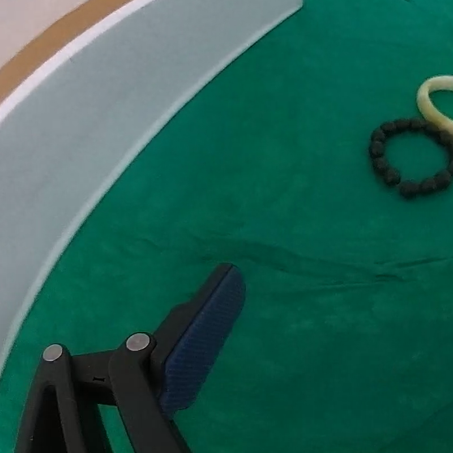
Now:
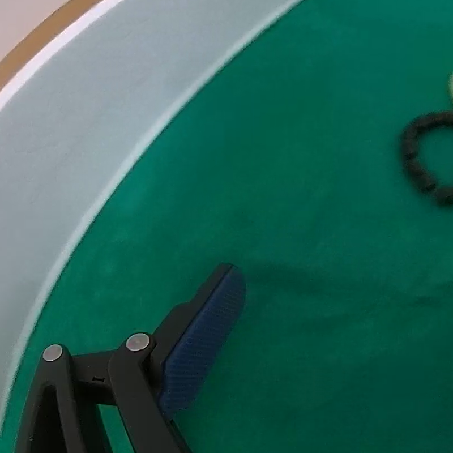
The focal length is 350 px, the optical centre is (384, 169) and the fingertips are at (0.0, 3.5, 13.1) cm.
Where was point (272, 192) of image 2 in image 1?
[253, 185]
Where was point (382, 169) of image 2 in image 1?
[352, 167]
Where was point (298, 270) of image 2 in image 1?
[274, 251]
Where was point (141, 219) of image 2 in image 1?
[136, 210]
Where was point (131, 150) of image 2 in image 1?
[128, 150]
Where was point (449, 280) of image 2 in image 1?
[410, 260]
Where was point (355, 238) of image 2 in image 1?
[326, 224]
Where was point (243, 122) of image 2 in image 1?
[228, 127]
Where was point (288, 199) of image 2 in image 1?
[267, 191]
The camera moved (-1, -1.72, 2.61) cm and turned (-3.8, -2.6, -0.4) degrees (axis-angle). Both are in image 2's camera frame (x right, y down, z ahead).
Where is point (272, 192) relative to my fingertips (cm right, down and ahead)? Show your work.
Match in image 1: (253, 185)
Lens distortion: small
Corrected for the turn = (253, 185) rotated by (3.8, 2.6, 0.4) degrees = (271, 161)
Disparity in y = 161 - 192 = -31 px
Pixels from centre = 161 - 169 = -8 px
Depth = (focal length * move down - pixels from centre * move ahead) / disparity = (350 * (-1.72) - (-8) * 2.61) / (-31) = (-602 - (-20.88)) / (-31) = -581.12 / (-31) = 18.7 cm
Right of the camera ~ -6.2 cm
Down from the camera ~ 1.3 cm
From the fingertips = (right, down, depth) - fingertips = (-6.2, 1.3, 18.7) - (0.0, 3.5, 13.1) = (-6.2, -2.2, 5.6) cm
Between the fingers? no
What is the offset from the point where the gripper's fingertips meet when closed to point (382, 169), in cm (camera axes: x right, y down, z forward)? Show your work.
Match in image 1: (352, 167)
Lens distortion: small
Corrected for the turn = (352, 167) rotated by (3.8, 2.6, 0.4) degrees = (368, 144)
Disparity in y = 144 - 169 = -25 px
Pixels from centre = 144 - 169 = -25 px
Depth = (focal length * move down - pixels from centre * move ahead) / disparity = (350 * (-1.72) - (-25) * 2.61) / (-25) = (-602 - (-65.25)) / (-25) = -536.75 / (-25) = 21.5 cm
Right of the camera = (x - centre x) * depth / focal length = (382 - 384) * 21.5 / 350 = -0.1 cm
Down from the camera = (y - centre y) * depth / focal length = (169 - 169) * 21.5 / 350 = 0.0 cm
From the fingertips = (right, down, depth) - fingertips = (-0.1, 0.0, 21.5) - (0.0, 3.5, 13.1) = (-0.1, -3.5, 8.4) cm
Between the fingers? no
